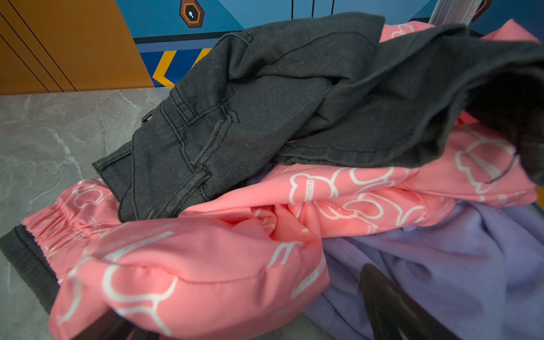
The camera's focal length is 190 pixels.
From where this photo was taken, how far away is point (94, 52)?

Around 409 mm.

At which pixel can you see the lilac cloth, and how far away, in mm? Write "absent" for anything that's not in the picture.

(456, 265), 111 mm

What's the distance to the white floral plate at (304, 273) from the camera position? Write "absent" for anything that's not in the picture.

absent

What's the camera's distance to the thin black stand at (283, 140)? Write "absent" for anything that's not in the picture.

absent

